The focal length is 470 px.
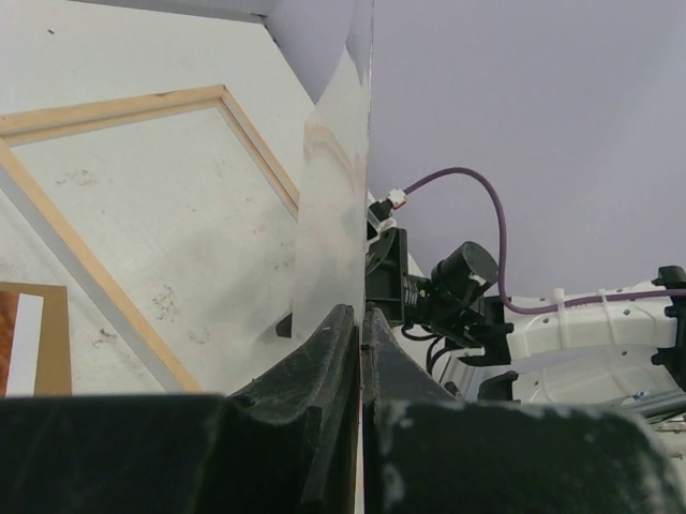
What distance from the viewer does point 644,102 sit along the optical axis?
0.696m

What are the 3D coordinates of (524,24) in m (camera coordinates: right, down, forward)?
(0.296, -0.379, 0.734)

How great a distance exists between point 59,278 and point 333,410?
15.76 inches

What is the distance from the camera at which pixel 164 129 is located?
1.877ft

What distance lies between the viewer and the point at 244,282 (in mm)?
558

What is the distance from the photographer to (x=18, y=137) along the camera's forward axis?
16.90 inches

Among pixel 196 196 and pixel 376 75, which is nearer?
pixel 196 196

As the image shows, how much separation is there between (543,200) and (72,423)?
2.876 feet

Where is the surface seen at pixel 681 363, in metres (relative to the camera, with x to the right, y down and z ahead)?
(0.359, 0.113, 0.462)

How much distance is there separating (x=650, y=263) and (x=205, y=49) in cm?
81.0

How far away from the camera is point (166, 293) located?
475mm

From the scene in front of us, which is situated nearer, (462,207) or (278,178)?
(278,178)

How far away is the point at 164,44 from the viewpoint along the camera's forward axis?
0.640 m

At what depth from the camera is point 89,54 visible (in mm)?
539

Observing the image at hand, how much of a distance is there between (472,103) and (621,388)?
0.525 m

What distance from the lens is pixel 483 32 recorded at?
765 millimetres

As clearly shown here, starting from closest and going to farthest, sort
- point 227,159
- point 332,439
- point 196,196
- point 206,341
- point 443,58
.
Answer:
point 332,439, point 206,341, point 196,196, point 227,159, point 443,58

